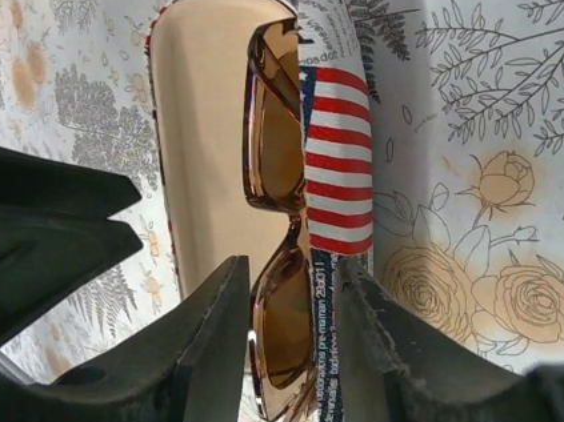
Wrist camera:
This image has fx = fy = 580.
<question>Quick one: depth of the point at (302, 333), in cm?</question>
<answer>20.0 centimetres</answer>
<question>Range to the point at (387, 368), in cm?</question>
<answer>7.5 centimetres</answer>
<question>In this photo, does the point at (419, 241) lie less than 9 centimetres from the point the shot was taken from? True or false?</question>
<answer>false</answer>
